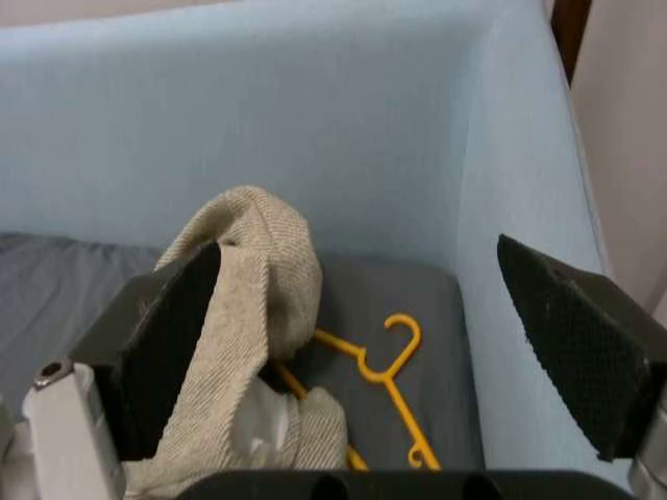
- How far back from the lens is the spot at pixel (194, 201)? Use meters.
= 0.742
